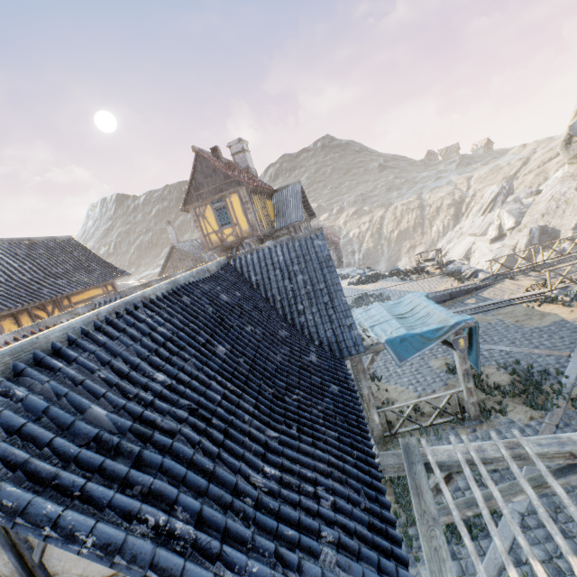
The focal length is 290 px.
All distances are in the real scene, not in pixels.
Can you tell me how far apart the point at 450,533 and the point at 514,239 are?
41.8 meters

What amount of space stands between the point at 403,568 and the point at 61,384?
3424 millimetres

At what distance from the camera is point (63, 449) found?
195 cm

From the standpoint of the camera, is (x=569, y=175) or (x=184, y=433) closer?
(x=184, y=433)

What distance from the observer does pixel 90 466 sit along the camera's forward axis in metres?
1.97

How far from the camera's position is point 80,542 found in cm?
163

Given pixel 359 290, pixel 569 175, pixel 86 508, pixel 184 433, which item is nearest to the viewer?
pixel 86 508

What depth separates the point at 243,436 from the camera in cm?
308

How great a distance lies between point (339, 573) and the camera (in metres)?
2.26

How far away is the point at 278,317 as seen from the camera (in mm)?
7383

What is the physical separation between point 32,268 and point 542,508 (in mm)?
16716

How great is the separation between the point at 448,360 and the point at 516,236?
35464 mm

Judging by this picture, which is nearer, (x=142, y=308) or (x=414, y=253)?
(x=142, y=308)

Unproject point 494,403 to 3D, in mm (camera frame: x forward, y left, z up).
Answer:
(8609, -6148, -3430)

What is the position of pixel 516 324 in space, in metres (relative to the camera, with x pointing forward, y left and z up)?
(12.35, -9.75, -1.52)

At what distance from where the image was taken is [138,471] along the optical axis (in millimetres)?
2084

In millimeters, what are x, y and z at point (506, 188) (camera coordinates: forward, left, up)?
(43656, -32947, 15075)

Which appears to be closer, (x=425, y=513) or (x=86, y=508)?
(x=86, y=508)

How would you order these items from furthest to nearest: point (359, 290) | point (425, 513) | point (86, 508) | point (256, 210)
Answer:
point (359, 290) > point (256, 210) > point (425, 513) > point (86, 508)

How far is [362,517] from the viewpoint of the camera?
286 centimetres

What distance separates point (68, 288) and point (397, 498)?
14.0m

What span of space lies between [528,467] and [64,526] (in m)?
8.73

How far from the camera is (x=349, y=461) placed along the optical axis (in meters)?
3.56
